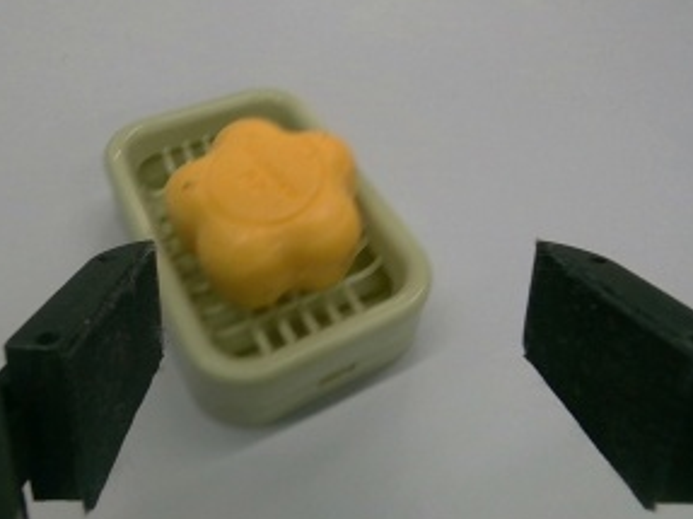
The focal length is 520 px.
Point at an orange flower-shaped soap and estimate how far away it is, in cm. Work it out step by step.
Location: (259, 201)
Opposite edges: (180, 236), (353, 181)
Size in the image = √((353 − 180)² + (236 − 181)²) = 182 px
Actual size ≈ 6.0 cm
Depth = focal length × actual size ÷ size in the image = 520 × 6.0 ÷ 182 = 17.1 cm
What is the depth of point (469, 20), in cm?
32.7
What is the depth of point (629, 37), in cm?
32.2
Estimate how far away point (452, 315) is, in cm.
19.3
